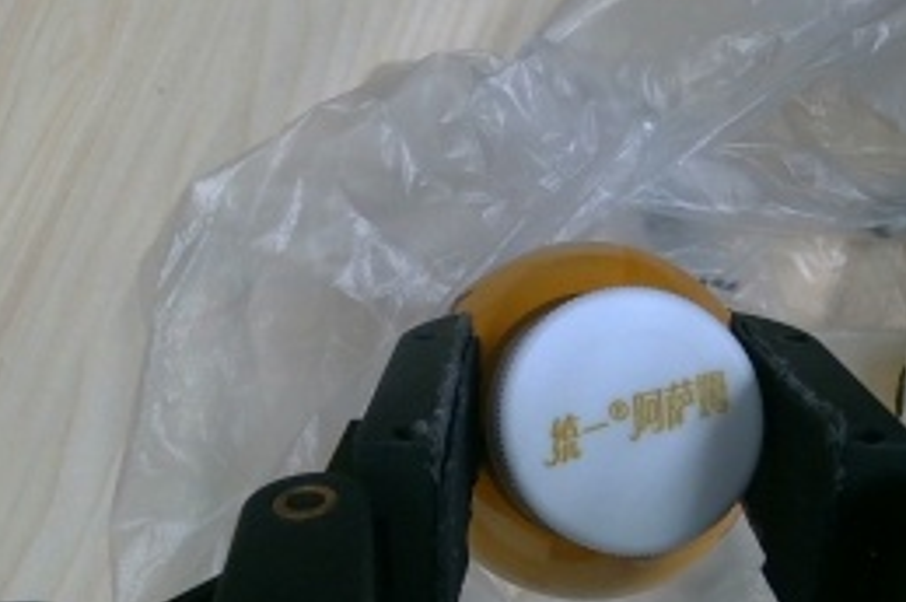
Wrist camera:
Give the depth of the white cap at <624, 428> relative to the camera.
Roughly 9 cm from the viewpoint.
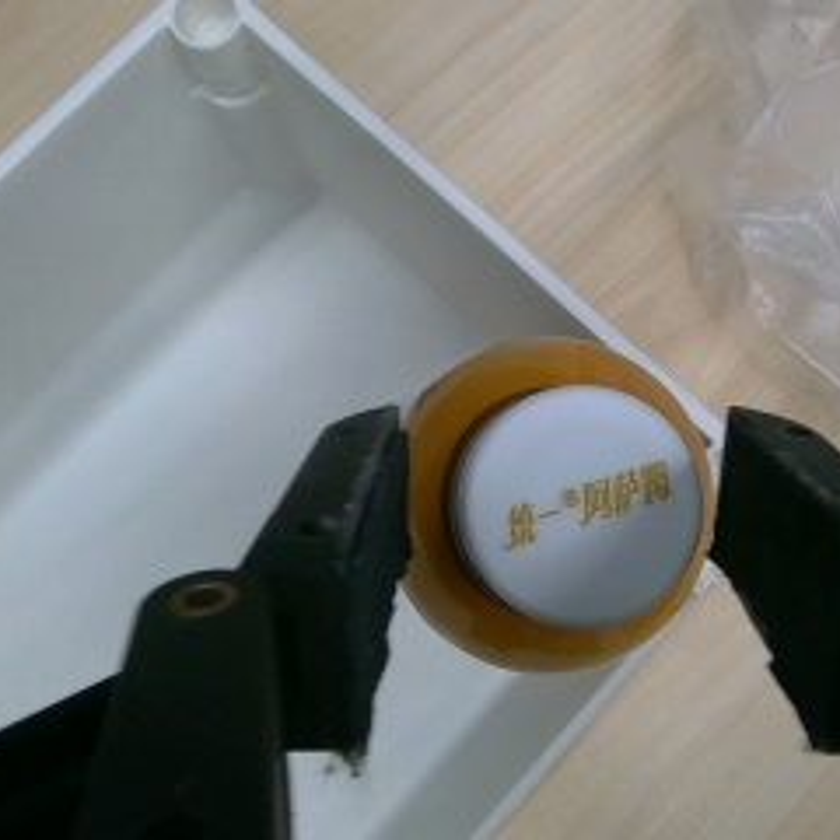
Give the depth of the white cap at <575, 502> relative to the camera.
Roughly 8 cm from the viewpoint.
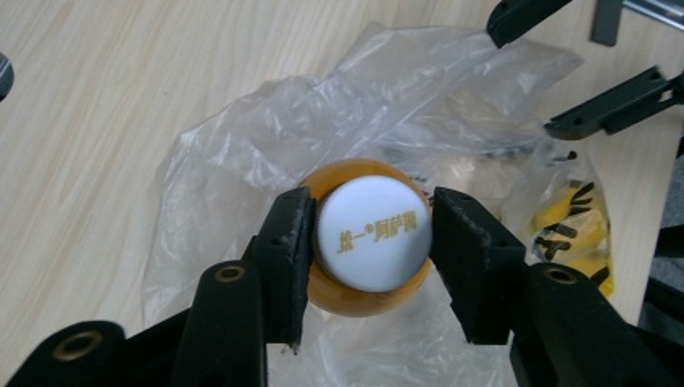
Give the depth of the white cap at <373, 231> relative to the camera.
Roughly 9 cm from the viewpoint.
